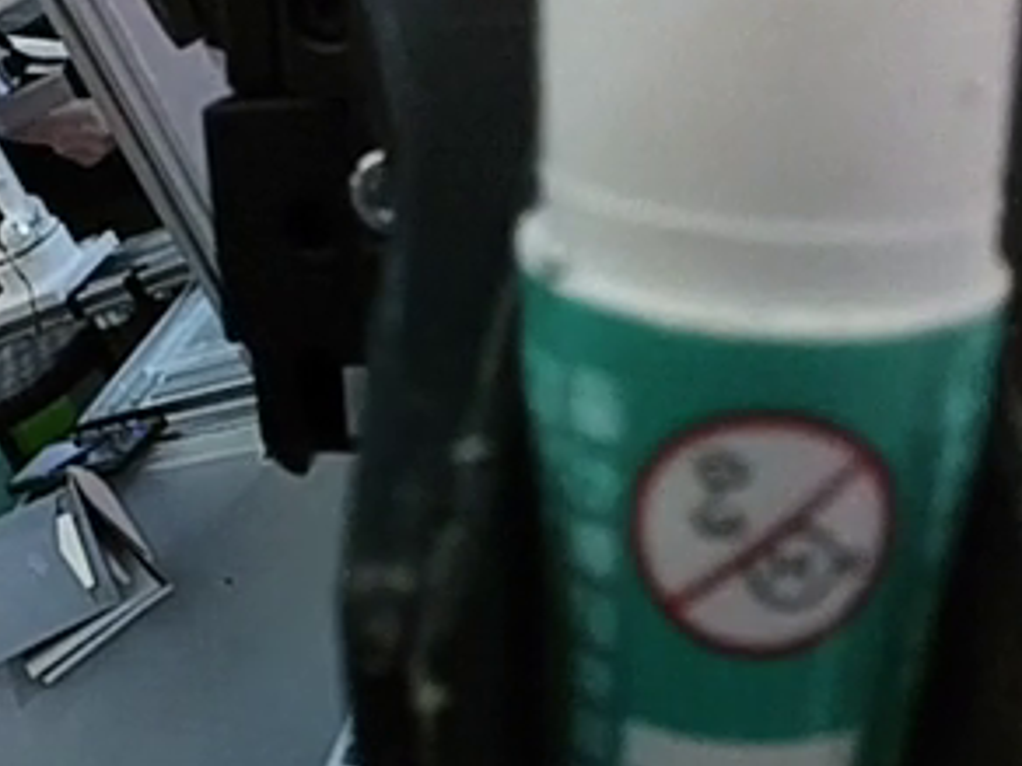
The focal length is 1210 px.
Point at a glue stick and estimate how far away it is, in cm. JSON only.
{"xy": [778, 22], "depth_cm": 3.5}
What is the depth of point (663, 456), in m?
0.04
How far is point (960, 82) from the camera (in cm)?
3.7
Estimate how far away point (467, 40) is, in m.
0.07
